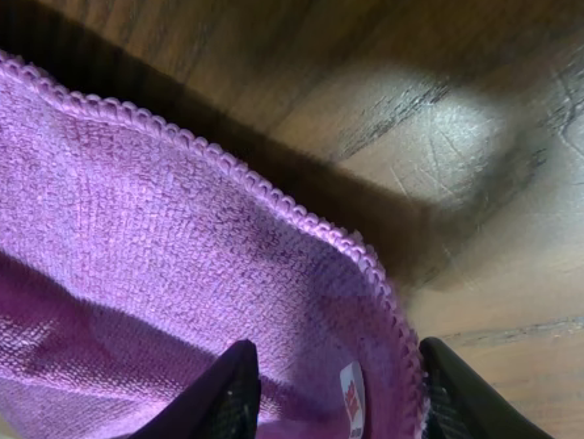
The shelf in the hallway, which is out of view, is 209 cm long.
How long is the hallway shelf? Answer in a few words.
209 cm long
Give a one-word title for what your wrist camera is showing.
Cloth
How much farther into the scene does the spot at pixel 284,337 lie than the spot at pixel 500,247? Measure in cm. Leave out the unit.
4.5
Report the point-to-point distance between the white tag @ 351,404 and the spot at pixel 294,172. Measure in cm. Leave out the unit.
6.4
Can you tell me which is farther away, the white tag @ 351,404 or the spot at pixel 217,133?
white tag @ 351,404
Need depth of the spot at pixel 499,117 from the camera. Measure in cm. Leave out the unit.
6.3
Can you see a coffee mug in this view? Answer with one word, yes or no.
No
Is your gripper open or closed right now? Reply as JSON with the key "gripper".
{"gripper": "open"}
